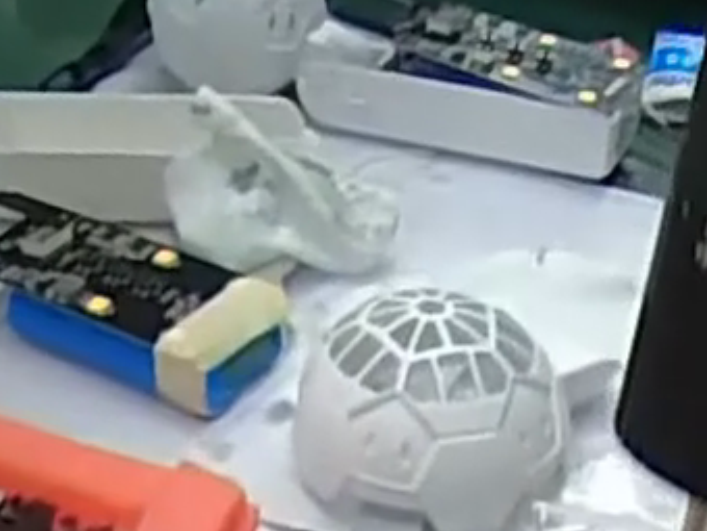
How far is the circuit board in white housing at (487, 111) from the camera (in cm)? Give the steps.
Edges: (305, 60), (635, 126)
Real size ≈ 11.4 cm
Size in pixels = sqrt((635 - 305)^2 + (126 - 60)^2) = 337 px
Focal length ≈ 1380 px
Distance = focal length * real size / size in pixels = 1380 * 11.4 / 337 = 46.7 cm
